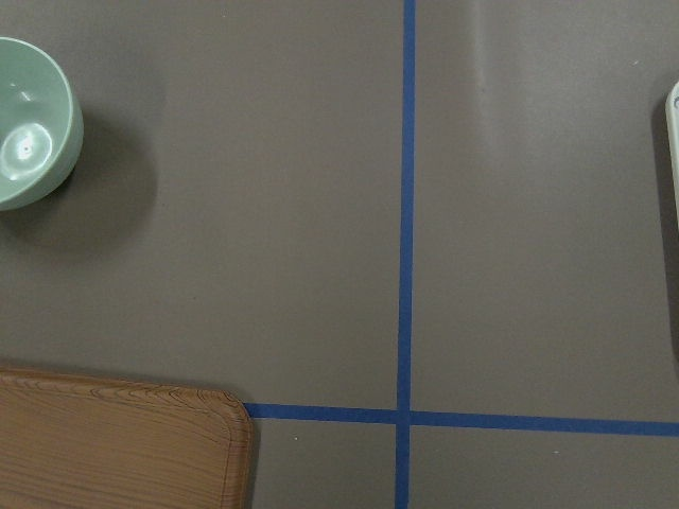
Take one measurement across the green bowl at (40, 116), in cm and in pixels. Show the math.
Actual size ≈ 10.9 cm
Opposite edges: (41, 50), (41, 197)
Apparent size = 197 − 50 = 147 px
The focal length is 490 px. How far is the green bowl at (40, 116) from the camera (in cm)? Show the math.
Distance = focal length × actual size ÷ apparent size = 490 × 10.9 ÷ 147 = 36.3 cm
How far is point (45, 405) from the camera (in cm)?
35.7
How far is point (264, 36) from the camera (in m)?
0.430
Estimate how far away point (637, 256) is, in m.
0.386
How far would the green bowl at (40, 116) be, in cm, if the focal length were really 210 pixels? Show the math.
Distance = focal length × actual size ÷ apparent size = 210 × 10.9 ÷ 147 = 15.6 cm
